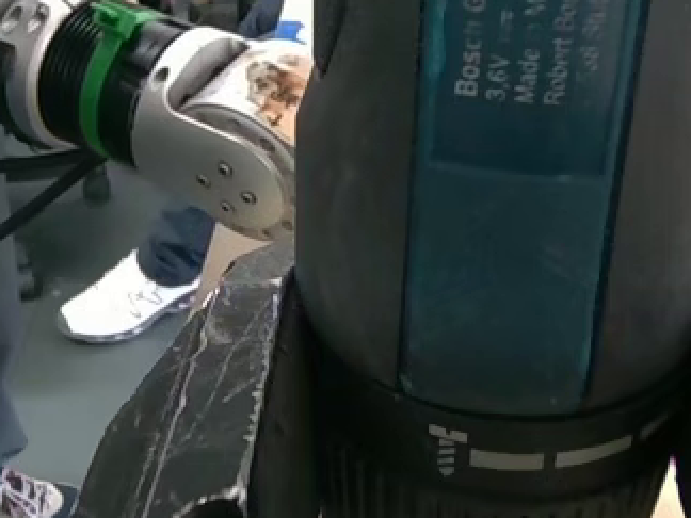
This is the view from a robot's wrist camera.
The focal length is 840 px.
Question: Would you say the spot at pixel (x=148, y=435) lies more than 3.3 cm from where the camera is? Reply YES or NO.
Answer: YES.

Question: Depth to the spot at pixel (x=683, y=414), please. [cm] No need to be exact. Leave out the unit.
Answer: 8

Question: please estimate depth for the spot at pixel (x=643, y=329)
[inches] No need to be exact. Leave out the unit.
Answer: 3

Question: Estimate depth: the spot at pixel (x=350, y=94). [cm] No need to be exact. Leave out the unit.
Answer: 6

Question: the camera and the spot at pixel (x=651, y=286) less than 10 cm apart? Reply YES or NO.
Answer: YES.

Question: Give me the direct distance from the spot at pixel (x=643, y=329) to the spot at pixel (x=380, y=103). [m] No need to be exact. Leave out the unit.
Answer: 0.03

